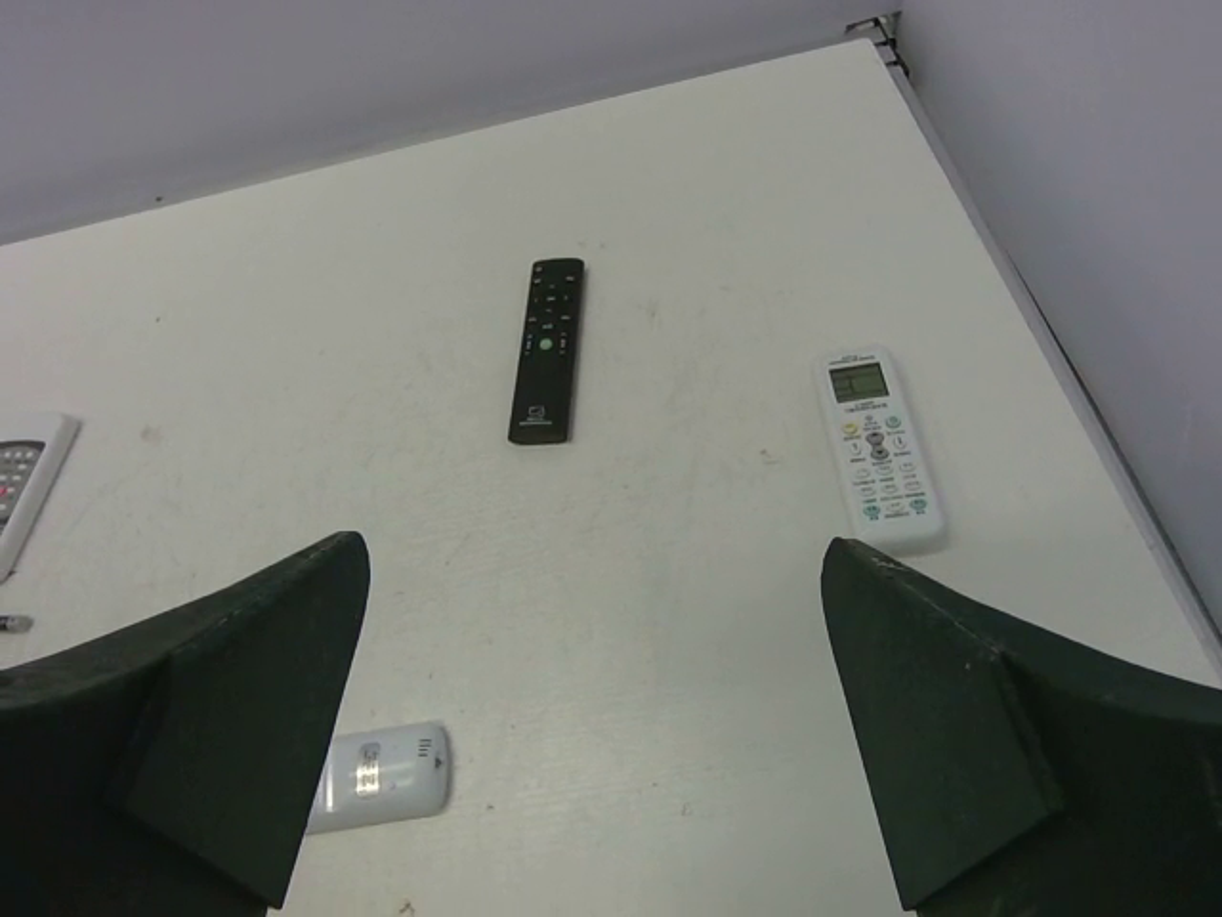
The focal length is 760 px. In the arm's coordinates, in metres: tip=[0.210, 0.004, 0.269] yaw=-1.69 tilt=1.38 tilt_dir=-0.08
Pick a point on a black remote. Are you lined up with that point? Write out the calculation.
Black remote: pixel (541, 415)
Going straight down, the gripper lands at: (694, 748)
Offset right in the image ~ -0.087 m
Offset up in the image ~ 0.203 m
Image right, in the arm's axes = (cos(yaw), sin(yaw)) = (cos(-1.69), sin(-1.69)) = (-0.119, -0.993)
Image up, in the arm's axes = (-sin(yaw), cos(yaw)) = (0.993, -0.119)
Move = offset right * image right + offset up * image up = -0.087 * (-0.119, -0.993) + 0.203 * (0.993, -0.119) = (0.212, 0.062) m
Target = tip + move = (0.210, 0.004) + (0.212, 0.062) = (0.422, 0.066) m
Length of the move = sqrt(0.212**2 + 0.062**2) = 0.221 m
Lined up (within 0.02 m)? 0.221 >= 0.02, so no
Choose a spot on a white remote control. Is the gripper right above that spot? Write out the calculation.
White remote control: pixel (892, 501)
Going straight down, the gripper lands at: (694, 748)
Offset right in the image ~ 0.117 m
Offset up in the image ~ 0.123 m
Image right, in the arm's axes = (cos(yaw), sin(yaw)) = (cos(-1.69), sin(-1.69)) = (-0.119, -0.993)
Image up, in the arm's axes = (-sin(yaw), cos(yaw)) = (0.993, -0.119)
Move = offset right * image right + offset up * image up = 0.117 * (-0.119, -0.993) + 0.123 * (0.993, -0.119) = (0.108, -0.131) m
Target = tip + move = (0.210, 0.004) + (0.108, -0.131) = (0.318, -0.127) m
Length of the move = sqrt(0.108**2 + (-0.131)**2) = 0.170 m
Lined up (within 0.02 m)? 0.170 >= 0.02, so no
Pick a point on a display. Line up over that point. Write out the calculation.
Display: pixel (854, 383)
Going straight down, the gripper lands at: (694, 748)
Offset right in the image ~ 0.109 m
Offset up in the image ~ 0.202 m
Image right, in the arm's axes = (cos(yaw), sin(yaw)) = (cos(-1.69), sin(-1.69)) = (-0.119, -0.993)
Image up, in the arm's axes = (-sin(yaw), cos(yaw)) = (0.993, -0.119)
Move = offset right * image right + offset up * image up = 0.109 * (-0.119, -0.993) + 0.202 * (0.993, -0.119) = (0.188, -0.132) m
Target = tip + move = (0.210, 0.004) + (0.188, -0.132) = (0.398, -0.128) m
Length of the move = sqrt(0.188**2 + (-0.132)**2) = 0.230 m
Lined up to begin with (within 0.02 m)? 0.230 >= 0.02, so no
